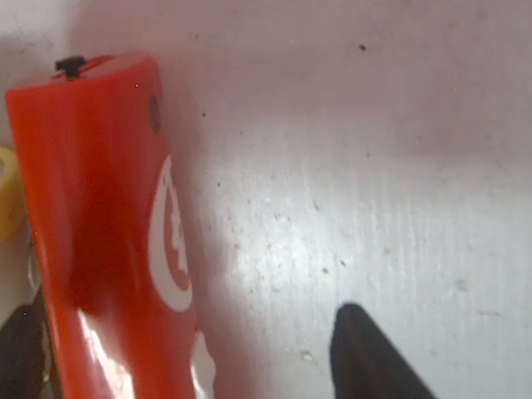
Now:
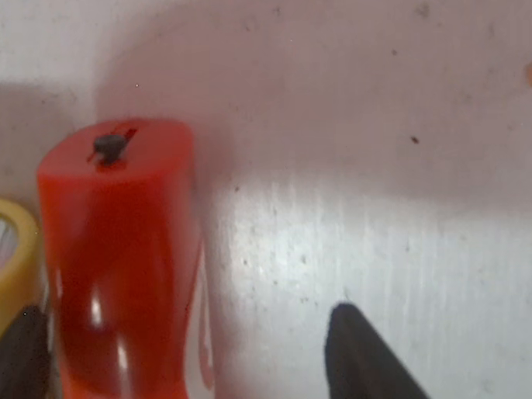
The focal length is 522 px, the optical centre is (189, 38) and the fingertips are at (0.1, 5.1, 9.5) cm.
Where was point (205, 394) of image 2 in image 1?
[178, 294]
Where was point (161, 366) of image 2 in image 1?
[131, 263]
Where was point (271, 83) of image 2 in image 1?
[224, 8]
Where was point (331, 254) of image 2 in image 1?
[297, 169]
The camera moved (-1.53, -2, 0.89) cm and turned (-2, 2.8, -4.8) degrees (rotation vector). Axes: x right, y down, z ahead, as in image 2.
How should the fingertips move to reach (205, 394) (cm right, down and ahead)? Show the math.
Same point in image 1: (178, 294)
Lens distortion: small
Without the rotation = (178, 294) rotated by (2, -2.8, 4.8) degrees = (132, 270)
Shift in y = 270 - 394 = -124 px
Pixels from centre = 270 - 38 = 232 px
Depth = (focal length * move down - pixels from centre * move ahead) / shift = (522 * (-2) - 232 * 0.89) / (-124) = (-1044 - 206.48) / (-124) = -1250.48 / (-124) = 10.1 cm
Right of the camera ~ 0.3 cm
Down from the camera ~ 6.4 cm
Offset = (right, down, depth) - fingertips = (0.3, 6.4, 10.1) - (0.1, 5.1, 9.5) = (0.2, 1.3, 0.6) cm
Between the fingers? maybe
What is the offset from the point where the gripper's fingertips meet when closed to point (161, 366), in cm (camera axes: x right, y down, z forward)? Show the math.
Same point in image 1: (131, 263)
Lens distortion: small
Without the rotation = (131, 263) rotated by (2, -2.8, 4.8) degrees = (88, 237)
Shift in y = 237 - 366 = -129 px
Pixels from centre = 237 - 38 = 199 px
Depth = (focal length * move down - pixels from centre * move ahead) / shift = (522 * (-2) - 199 * 0.89) / (-129) = (-1044 - 177.11) / (-129) = -1221.11 / (-129) = 9.5 cm
Right of the camera ~ -0.5 cm
Down from the camera ~ 5.5 cm
Offset = (right, down, depth) - fingertips = (-0.5, 5.5, 9.5) - (0.1, 5.1, 9.5) = (-0.6, 0.4, 0.0) cm
Between the fingers? yes
